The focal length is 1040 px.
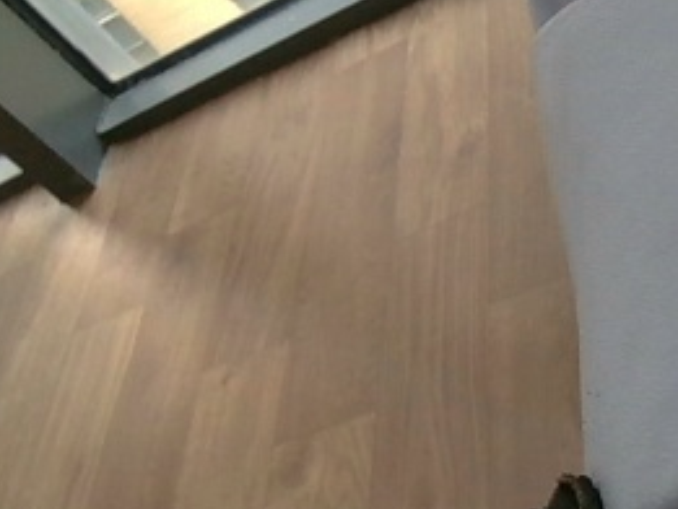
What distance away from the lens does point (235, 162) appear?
4.207 ft

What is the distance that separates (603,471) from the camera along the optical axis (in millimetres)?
88

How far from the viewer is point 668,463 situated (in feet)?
0.266

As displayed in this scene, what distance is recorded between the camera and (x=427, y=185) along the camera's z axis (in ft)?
3.381

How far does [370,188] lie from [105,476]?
38.4 centimetres

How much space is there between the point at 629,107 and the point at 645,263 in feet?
0.082

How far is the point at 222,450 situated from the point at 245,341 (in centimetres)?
12.5

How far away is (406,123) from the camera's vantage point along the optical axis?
1122 millimetres

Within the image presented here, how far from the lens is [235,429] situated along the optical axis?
0.969m

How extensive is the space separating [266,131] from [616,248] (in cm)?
119.9

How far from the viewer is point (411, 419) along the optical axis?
842 mm

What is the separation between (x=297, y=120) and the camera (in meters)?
1.259

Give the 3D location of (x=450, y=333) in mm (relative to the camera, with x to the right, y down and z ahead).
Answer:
(96, 68, 881)

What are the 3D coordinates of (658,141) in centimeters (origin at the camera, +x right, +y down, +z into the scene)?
(3.3, -1.2, 10.6)

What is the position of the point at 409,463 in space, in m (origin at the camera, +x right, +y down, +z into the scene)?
(0.056, 0.164, 0.813)

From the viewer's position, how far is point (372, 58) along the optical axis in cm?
124.8
